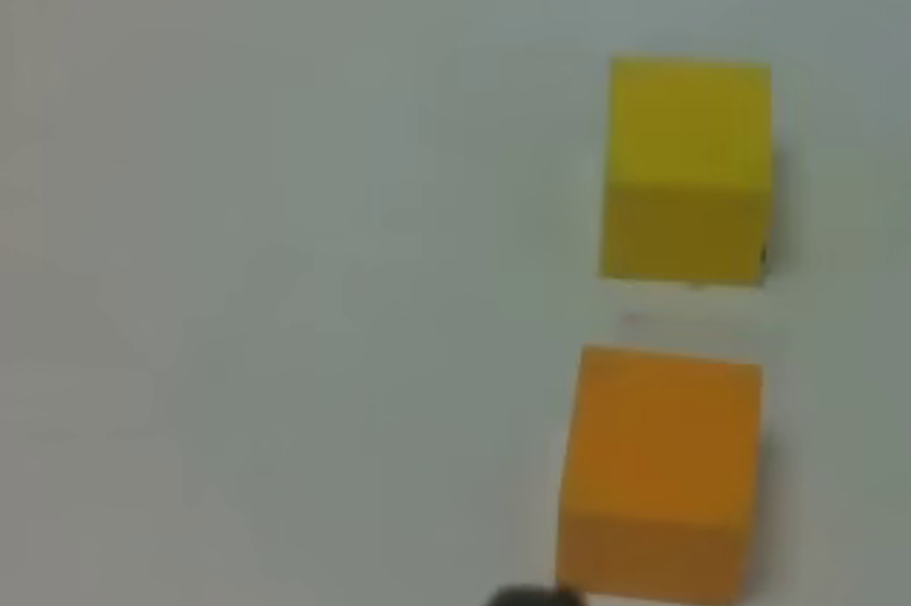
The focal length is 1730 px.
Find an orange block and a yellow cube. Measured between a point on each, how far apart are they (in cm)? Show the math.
Orange block: pixel (659, 496), depth ≈ 36.0 cm
Yellow cube: pixel (690, 169), depth ≈ 41.4 cm
Gap in the image plane ≈ 7.0 cm
Depth gap = 41.4 - 36.0 = 5.4 cm
Total distance = √(gap in the image plane² + depth gap²) = √(7.0² + 5.4²) = 8.8 cm
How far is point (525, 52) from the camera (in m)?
0.49
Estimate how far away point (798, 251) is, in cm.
45.3
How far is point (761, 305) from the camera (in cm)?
44.1
